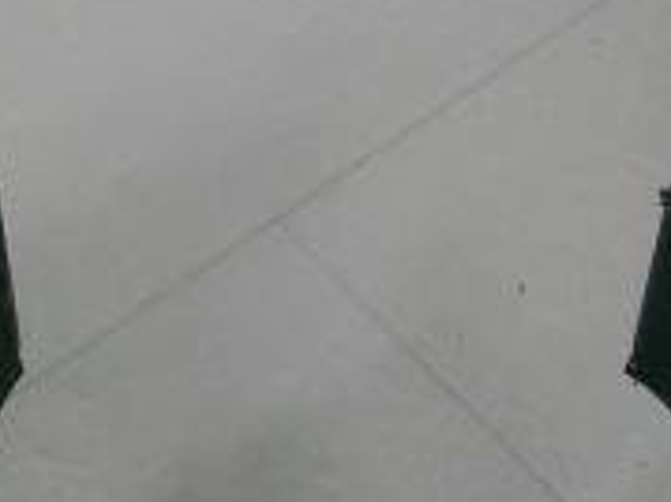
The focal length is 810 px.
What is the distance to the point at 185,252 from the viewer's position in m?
0.163

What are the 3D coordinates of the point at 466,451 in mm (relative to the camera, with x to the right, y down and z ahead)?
(23, 35, 143)

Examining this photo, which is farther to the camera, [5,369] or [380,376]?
[380,376]

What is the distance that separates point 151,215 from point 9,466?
5.8 cm

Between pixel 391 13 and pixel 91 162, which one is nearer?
pixel 91 162

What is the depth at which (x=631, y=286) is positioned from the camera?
0.542ft

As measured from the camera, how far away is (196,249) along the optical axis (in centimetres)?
16.3

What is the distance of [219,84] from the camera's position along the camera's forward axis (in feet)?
0.619

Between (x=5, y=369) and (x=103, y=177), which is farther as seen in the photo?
(x=103, y=177)

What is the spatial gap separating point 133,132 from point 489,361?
9.1cm

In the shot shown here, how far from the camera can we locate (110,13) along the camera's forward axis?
20.1cm

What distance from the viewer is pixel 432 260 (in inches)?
6.51

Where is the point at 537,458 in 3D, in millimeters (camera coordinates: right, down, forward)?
(35, 37, 143)

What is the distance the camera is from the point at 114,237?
16.3 cm

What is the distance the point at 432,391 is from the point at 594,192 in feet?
0.197

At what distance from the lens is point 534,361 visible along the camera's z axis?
0.505 ft

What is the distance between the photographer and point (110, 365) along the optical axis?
14.7 cm

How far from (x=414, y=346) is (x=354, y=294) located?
0.016 meters

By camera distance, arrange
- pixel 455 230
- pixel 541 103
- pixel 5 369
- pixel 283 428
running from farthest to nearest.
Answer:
pixel 541 103
pixel 455 230
pixel 283 428
pixel 5 369

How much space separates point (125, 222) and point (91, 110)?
0.109ft

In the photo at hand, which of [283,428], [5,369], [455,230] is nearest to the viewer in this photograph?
[5,369]

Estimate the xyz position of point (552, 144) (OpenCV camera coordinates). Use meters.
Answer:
(0.047, -0.023, 0.184)

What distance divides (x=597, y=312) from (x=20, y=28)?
148 mm
